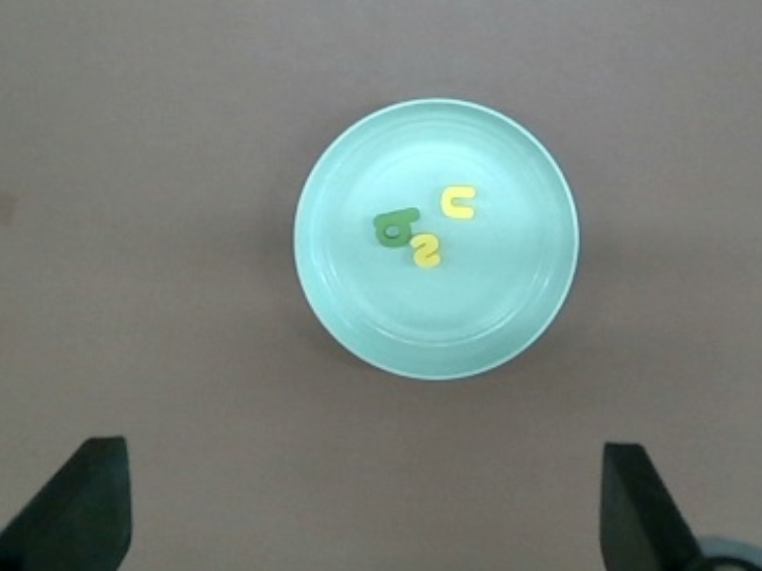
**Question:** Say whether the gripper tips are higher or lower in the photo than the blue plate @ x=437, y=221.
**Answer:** In the photo, the gripper tips appear lower than the blue plate @ x=437, y=221.

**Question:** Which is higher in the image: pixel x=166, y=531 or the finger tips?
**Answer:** The finger tips are higher in the image.

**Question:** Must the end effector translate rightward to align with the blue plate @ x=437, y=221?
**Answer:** yes

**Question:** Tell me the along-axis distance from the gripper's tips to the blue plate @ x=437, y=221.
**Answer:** It's 41.5 centimeters.

